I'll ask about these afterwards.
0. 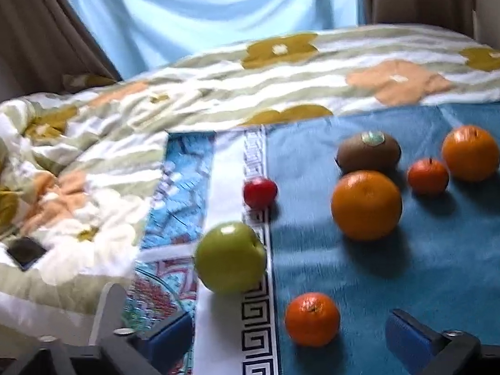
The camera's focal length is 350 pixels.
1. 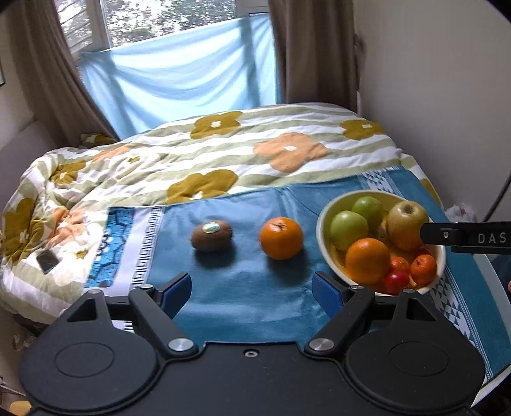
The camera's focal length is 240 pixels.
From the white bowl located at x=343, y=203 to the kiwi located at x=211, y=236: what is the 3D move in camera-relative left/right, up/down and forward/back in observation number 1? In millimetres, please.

207 mm to the left, 52 mm down, 19 mm back

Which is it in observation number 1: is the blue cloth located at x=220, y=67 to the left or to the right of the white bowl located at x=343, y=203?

Left

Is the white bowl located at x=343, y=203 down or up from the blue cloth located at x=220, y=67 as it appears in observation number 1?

Down

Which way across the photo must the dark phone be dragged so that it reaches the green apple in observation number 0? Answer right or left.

Right

